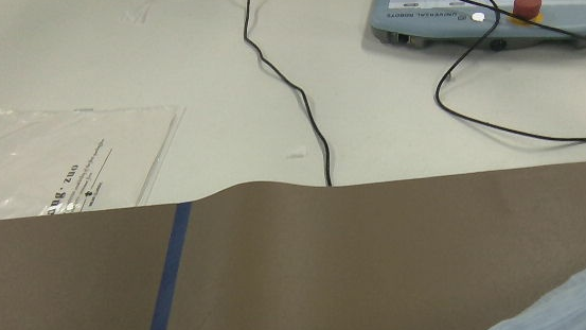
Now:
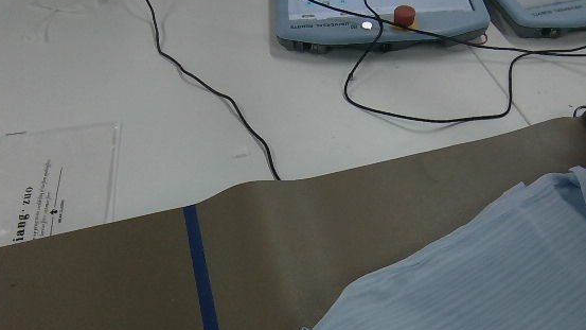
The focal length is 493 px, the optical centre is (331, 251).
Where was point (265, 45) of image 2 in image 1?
[358, 36]
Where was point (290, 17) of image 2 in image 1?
[390, 5]
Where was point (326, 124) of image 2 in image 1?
[405, 129]
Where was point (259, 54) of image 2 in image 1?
[348, 46]
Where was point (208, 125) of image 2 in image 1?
[271, 119]
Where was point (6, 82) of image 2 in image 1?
[93, 59]
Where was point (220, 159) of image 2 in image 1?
[274, 157]
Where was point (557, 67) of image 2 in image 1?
out of view
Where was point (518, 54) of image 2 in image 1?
out of view
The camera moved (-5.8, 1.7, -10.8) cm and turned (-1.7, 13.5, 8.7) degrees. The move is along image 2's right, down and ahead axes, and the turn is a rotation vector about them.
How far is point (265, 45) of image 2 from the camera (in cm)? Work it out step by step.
Match in image 1: (358, 36)
Lens distortion: small
Without the rotation = (358, 36) rotated by (1.7, -13.5, -8.7) degrees = (205, 20)
Parallax in x = 205 - 265 = -60 px
Pixels from centre = 205 - 331 = -126 px
Depth = (focal length * move right - pixels from centre * move ahead) / parallax = (493 * (-5.8) - (-126) * (-10.8)) / (-60) = (-2859.4 - 1360.8) / (-60) = -4220.2 / (-60) = 70.3 cm
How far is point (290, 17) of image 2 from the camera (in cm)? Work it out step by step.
Match in image 1: (390, 5)
Lens distortion: small
Without the rotation = (390, 5) rotated by (1.7, -13.5, -8.7) degrees = (234, -13)
Parallax in x = 234 - 290 = -56 px
Pixels from centre = 234 - 331 = -97 px
Depth = (focal length * move right - pixels from centre * move ahead) / parallax = (493 * (-5.8) - (-97) * (-10.8)) / (-56) = (-2859.4 - 1047.6) / (-56) = -3907 / (-56) = 69.8 cm
